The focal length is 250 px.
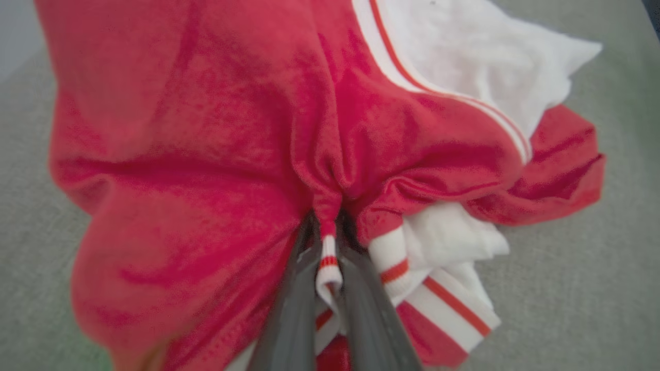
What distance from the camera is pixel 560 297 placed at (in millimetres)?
102

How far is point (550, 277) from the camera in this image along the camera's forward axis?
0.341 feet

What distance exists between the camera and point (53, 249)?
0.10 metres

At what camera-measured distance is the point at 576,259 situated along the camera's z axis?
109mm

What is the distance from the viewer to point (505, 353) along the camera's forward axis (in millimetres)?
91

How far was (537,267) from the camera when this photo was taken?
0.344ft

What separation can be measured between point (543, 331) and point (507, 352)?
19 mm

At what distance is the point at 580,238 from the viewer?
11.3 cm

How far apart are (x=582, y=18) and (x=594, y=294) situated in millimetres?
201

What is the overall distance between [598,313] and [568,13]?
0.21 meters

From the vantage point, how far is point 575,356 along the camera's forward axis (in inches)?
3.70

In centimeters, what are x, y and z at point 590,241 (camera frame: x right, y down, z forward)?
(12.3, 3.0, 11.3)

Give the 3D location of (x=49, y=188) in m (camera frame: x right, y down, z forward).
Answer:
(-0.127, 0.004, 0.109)

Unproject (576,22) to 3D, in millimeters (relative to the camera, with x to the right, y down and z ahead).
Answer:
(182, -114, 173)

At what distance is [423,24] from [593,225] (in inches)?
5.59

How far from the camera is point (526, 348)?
9.2cm

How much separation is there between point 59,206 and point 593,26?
350 millimetres
